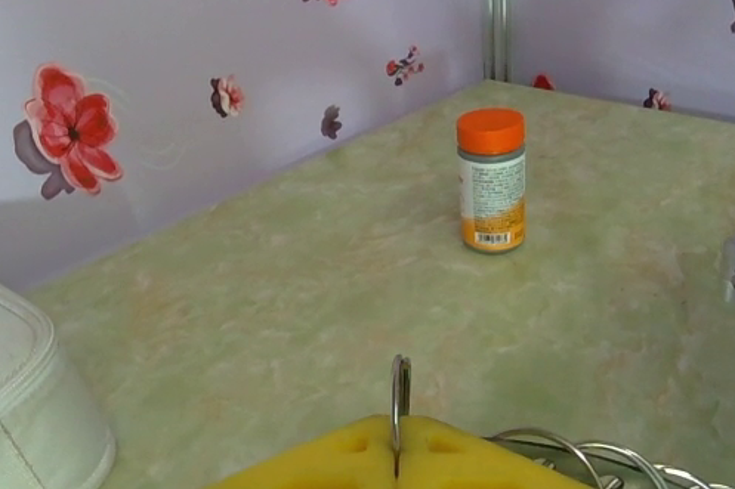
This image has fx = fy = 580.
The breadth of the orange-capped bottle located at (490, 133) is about 49 millimeters.
